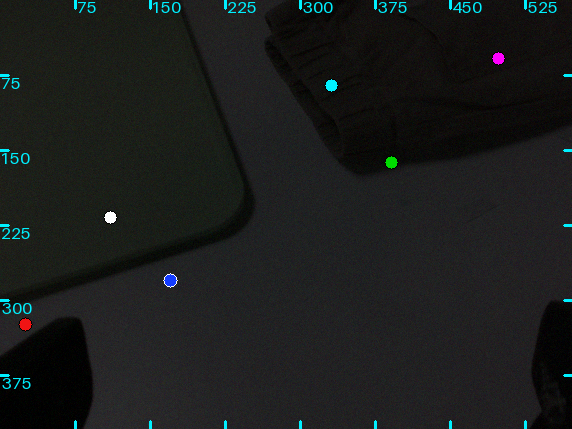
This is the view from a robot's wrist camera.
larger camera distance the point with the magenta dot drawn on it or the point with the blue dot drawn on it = point with the magenta dot drawn on it
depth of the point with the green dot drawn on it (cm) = 42.8
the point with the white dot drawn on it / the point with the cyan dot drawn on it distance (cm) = 19.7
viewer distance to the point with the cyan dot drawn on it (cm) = 42.4
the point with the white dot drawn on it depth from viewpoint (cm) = 41.1
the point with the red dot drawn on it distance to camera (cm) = 37.3
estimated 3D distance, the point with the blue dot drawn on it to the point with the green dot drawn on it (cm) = 19.1
